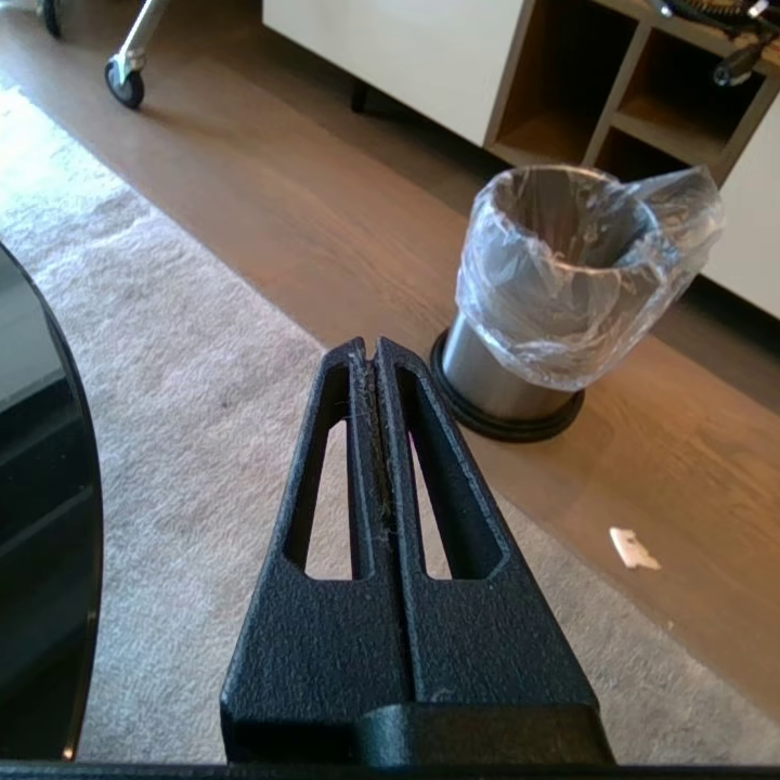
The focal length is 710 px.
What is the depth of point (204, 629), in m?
0.79
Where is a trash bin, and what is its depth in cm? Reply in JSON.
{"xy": [569, 282], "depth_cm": 75.1}
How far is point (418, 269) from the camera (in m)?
1.20
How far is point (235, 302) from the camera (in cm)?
110.9
